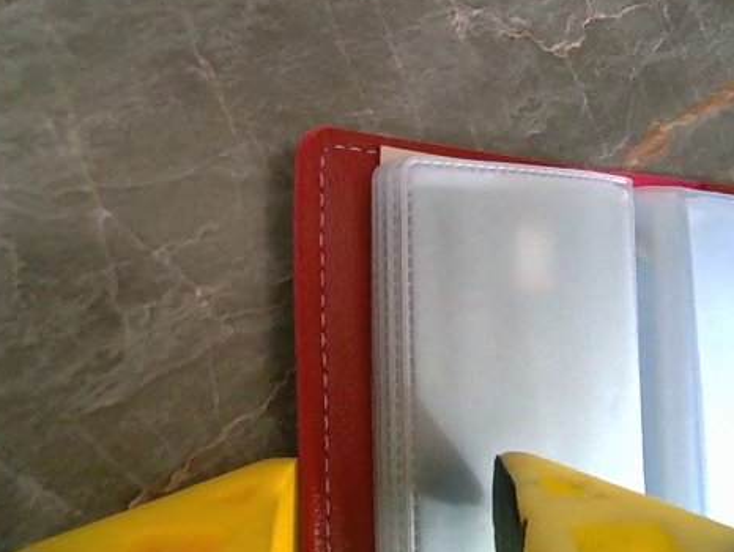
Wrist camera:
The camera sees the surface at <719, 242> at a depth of 13.0 centimeters.
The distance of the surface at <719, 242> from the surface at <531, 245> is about 5.6 centimeters.
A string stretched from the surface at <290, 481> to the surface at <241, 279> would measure 3.0 centimeters.
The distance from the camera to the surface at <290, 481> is 8.4 centimeters.
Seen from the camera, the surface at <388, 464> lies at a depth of 9.3 centimeters.
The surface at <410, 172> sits 9.5 centimeters from the camera.
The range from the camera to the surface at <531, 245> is 10.2 centimeters.
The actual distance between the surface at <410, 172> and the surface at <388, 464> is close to 4.4 centimeters.
